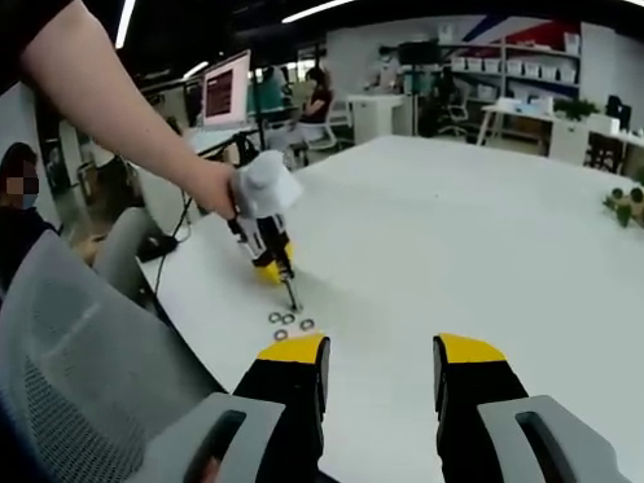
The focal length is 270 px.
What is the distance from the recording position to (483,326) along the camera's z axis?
291 millimetres

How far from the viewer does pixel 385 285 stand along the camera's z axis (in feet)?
1.296

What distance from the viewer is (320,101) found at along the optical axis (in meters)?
2.398

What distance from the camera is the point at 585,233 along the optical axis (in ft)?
1.240

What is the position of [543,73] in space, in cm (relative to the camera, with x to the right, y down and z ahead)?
(361.0, -281.8, 278.1)

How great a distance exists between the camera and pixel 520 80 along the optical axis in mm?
3178

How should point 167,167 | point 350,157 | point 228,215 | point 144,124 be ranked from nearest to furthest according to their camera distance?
point 144,124, point 167,167, point 228,215, point 350,157

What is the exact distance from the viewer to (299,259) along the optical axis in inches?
19.16

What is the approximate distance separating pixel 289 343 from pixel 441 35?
5834 millimetres

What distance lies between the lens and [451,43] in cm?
373.4

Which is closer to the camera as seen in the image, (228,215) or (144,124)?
(144,124)

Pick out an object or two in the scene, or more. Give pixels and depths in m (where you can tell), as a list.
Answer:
- thin stud [290, 293]: 0.393 m
- monitor [227, 88]: 0.785 m
- loose washers [288, 320]: 0.367 m
- grey mesh chair [71, 348]

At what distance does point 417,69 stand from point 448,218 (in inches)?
160.76

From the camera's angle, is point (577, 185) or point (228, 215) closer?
point (228, 215)

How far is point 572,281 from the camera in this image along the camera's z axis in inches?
11.69

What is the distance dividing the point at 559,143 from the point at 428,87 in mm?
2461

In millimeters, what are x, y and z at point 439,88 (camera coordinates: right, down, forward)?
(2136, -2882, 4209)

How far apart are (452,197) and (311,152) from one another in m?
2.244
